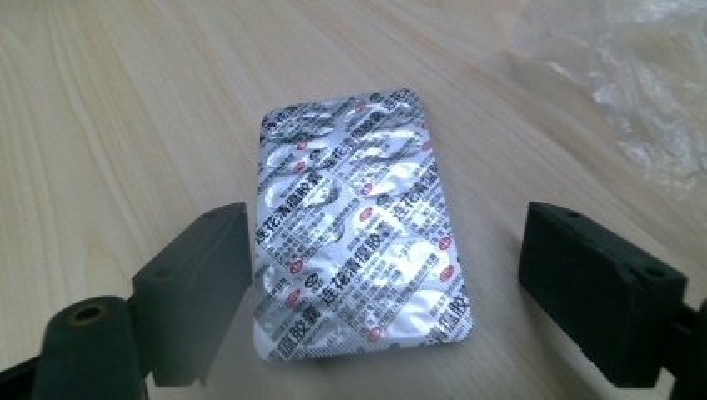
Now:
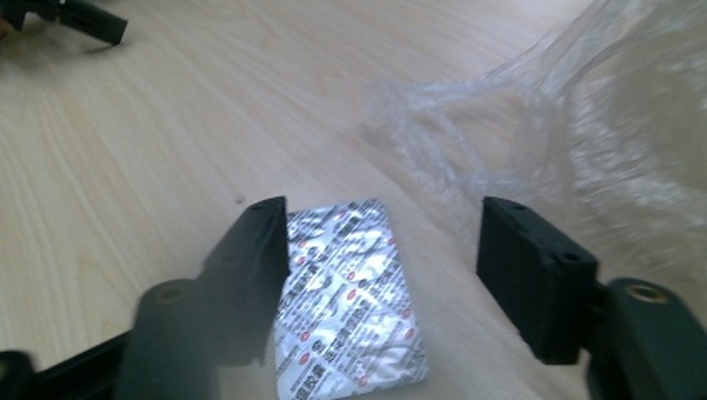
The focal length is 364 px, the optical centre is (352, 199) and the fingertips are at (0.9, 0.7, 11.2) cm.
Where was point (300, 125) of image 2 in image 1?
[405, 51]
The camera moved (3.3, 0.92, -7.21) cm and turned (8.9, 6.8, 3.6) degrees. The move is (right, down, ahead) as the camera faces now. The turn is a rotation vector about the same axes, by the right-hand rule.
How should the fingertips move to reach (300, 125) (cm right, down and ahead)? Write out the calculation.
In image 1: (405, 51)
Lens distortion: small
Corrected for the turn = (405, 51) rotated by (-8.9, -6.8, -3.6) degrees = (353, 113)
Disparity in x = 353 - 300 = 53 px
Pixels from centre = 353 - 352 = 1 px
Depth = (focal length · move right - pixels from centre · move ahead) / disparity = (364 · 3.3 - 1 · (-7.21)) / 53 = (1201.2 - (-7.21)) / 53 = 1208.41 / 53 = 22.8 cm
Right of the camera = (x - centre x) · depth / focal length = (300 - 352) · 22.8 / 364 = -3.3 cm
Down from the camera = (y - centre y) · depth / focal length = (125 - 199) · 22.8 / 364 = -4.6 cm
From the fingertips = (right, down, depth) - fingertips = (-3.3, -4.6, 22.8) - (0.9, 0.7, 11.2) = (-4.2, -5.3, 11.6) cm
Is that point where the fingertips would close? no
